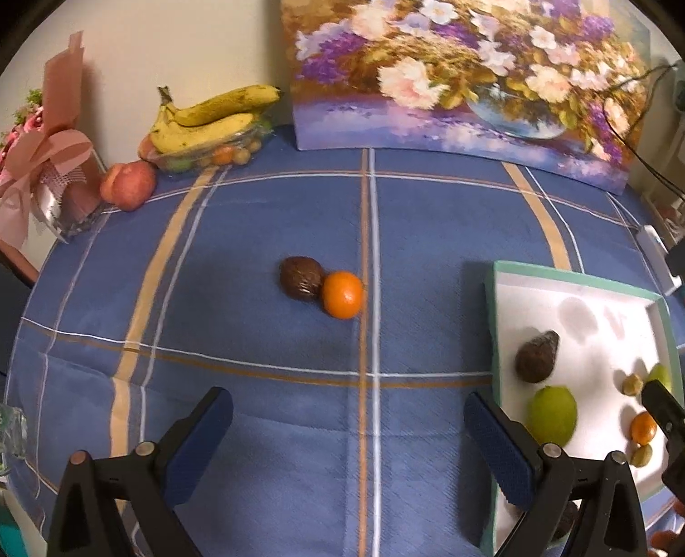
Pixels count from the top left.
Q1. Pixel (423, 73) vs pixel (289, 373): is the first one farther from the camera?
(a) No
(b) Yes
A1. b

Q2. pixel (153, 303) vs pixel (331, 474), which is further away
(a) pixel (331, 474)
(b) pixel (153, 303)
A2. b

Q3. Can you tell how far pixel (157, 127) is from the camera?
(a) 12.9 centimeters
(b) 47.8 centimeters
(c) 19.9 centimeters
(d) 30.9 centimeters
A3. d

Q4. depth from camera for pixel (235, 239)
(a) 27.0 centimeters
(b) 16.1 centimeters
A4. a

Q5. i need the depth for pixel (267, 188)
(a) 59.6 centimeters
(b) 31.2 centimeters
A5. b

